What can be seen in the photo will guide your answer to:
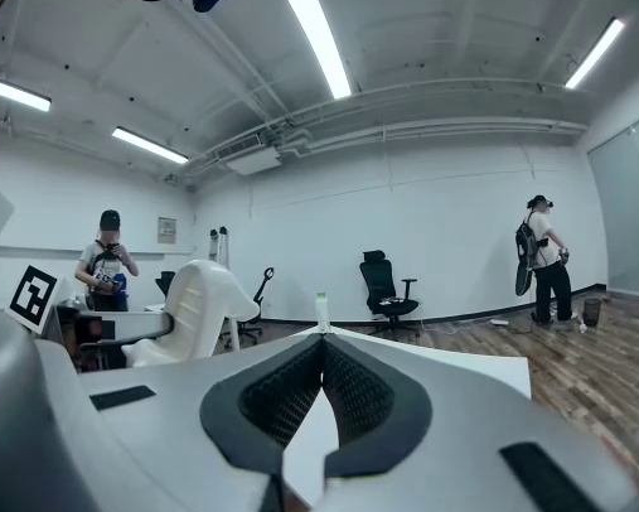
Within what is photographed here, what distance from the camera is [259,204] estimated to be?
10.883ft

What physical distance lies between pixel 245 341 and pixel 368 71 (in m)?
4.28

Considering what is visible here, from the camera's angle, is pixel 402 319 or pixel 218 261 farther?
pixel 218 261

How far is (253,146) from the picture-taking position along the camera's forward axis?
96.77 inches

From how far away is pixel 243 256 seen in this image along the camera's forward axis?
341.6 cm

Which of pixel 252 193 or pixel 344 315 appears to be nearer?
pixel 344 315

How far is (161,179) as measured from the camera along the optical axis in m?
3.06

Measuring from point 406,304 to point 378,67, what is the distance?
10.848 ft

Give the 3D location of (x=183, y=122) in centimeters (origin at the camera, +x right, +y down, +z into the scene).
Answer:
(-219.3, -205.1, 222.2)

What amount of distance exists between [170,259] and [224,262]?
1236 millimetres

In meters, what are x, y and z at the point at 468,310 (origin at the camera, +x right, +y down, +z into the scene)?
(2.139, 0.840, 2.304)

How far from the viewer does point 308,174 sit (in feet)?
9.93

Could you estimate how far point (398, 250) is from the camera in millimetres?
2607

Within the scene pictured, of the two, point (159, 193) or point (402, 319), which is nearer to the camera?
point (402, 319)

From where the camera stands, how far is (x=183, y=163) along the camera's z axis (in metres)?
2.68

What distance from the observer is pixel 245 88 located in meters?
1.81

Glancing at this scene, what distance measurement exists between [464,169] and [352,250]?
2141 mm

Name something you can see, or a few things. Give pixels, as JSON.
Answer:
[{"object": "dish", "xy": [204, 305]}]
